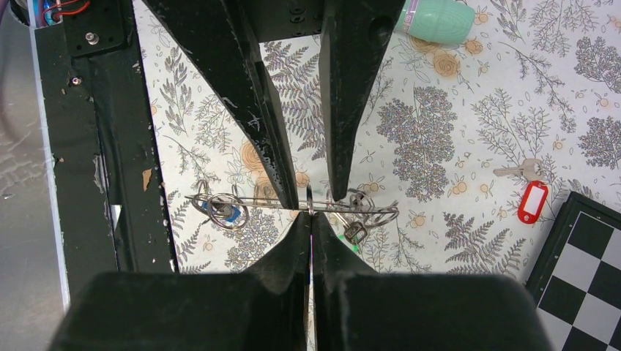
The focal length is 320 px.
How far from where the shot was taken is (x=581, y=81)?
0.355 metres

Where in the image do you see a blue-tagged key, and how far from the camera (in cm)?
(230, 214), 35.3 cm

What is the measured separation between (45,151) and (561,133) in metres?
0.592

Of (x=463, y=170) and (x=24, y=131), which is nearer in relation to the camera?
(x=463, y=170)

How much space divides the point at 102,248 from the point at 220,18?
0.362 m

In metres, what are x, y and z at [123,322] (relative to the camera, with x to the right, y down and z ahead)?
(-0.019, 0.014, 0.031)

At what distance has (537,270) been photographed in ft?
1.041

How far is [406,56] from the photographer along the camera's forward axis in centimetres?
36.7

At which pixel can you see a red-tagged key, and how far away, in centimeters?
(532, 201), 33.9 centimeters

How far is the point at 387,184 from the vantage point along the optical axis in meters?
0.350

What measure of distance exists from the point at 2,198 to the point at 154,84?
219 mm

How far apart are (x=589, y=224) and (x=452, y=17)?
0.829ft

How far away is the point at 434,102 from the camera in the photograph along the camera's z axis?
35.9cm

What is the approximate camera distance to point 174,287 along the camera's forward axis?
33mm

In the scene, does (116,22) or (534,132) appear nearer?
(534,132)

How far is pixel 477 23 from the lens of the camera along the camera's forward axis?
1.208ft

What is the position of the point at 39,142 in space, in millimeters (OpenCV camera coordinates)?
(-324, -44, 370)

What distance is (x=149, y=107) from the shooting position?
0.373m

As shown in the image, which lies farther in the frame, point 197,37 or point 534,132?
point 534,132
